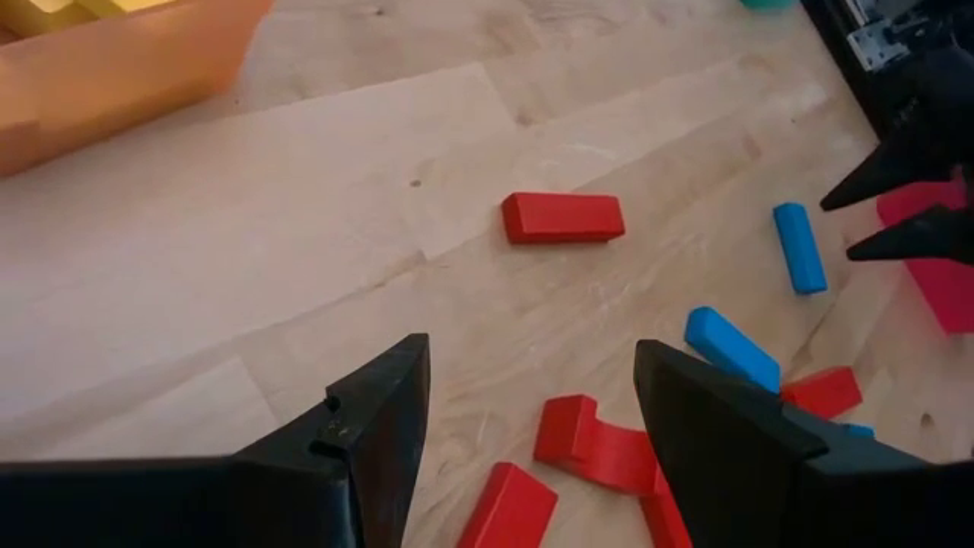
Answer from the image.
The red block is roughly 3 centimeters across.
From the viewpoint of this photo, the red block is 28 centimeters away.
